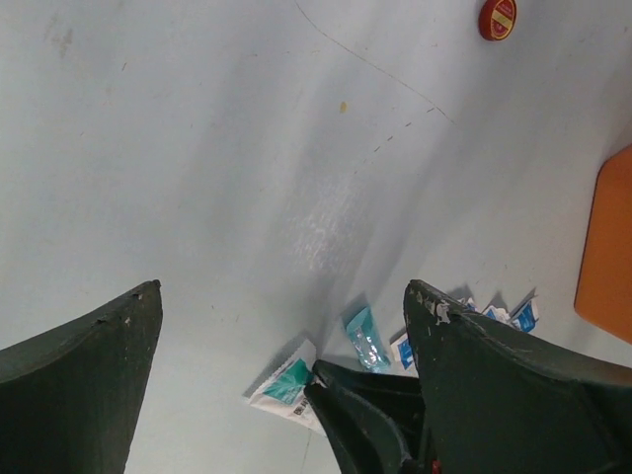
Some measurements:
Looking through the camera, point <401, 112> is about 26.2 cm away.
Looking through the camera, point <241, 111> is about 20.5 cm away.
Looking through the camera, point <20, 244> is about 17.2 cm away.
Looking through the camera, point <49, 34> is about 15.2 cm away.
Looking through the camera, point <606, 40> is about 35.1 cm away.
